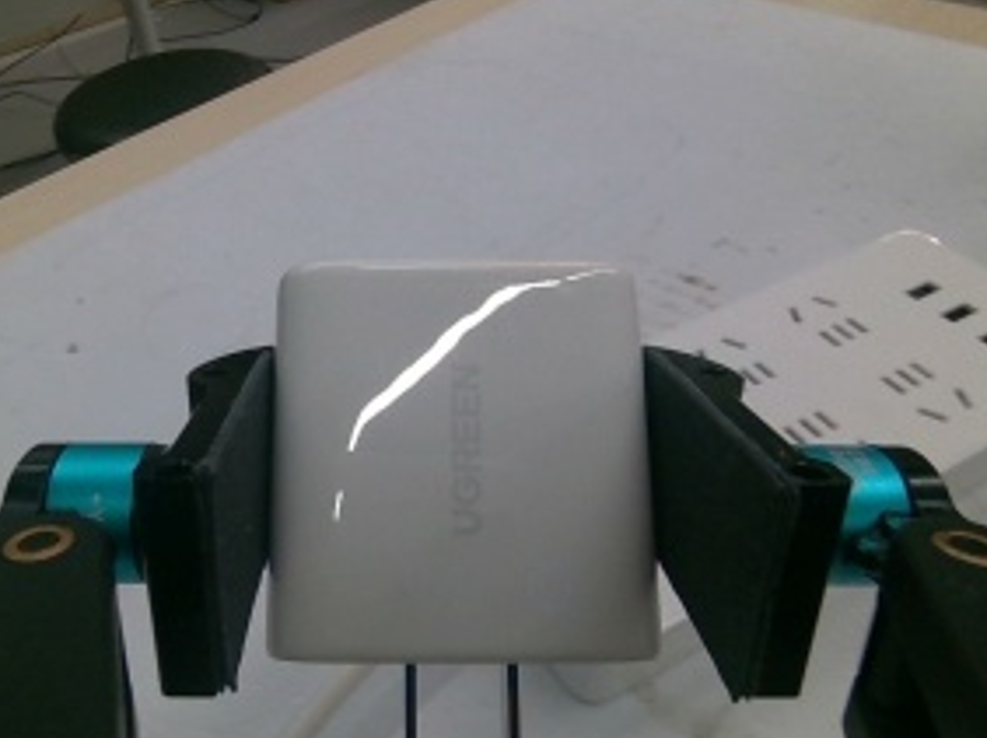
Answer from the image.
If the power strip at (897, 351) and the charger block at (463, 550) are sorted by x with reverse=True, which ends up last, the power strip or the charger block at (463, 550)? the charger block
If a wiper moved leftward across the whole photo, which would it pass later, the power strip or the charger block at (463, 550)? the charger block
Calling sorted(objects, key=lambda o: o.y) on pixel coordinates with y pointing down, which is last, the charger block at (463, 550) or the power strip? the charger block
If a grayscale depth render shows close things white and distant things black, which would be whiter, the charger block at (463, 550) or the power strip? the charger block
